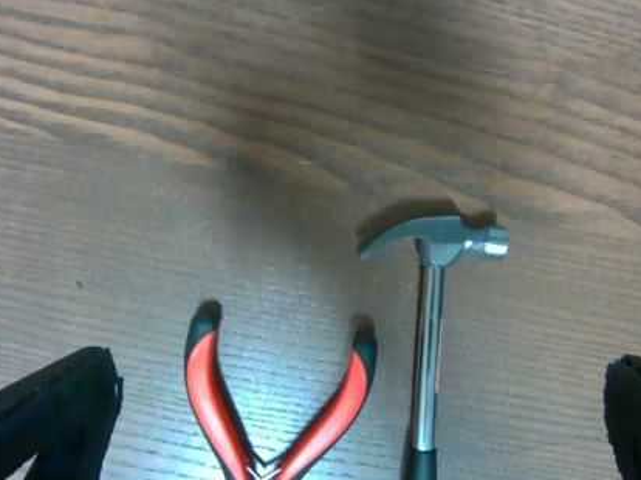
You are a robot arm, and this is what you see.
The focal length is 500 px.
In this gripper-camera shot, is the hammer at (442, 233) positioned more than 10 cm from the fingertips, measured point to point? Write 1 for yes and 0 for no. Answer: 1
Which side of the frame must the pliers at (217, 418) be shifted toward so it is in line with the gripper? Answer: Right
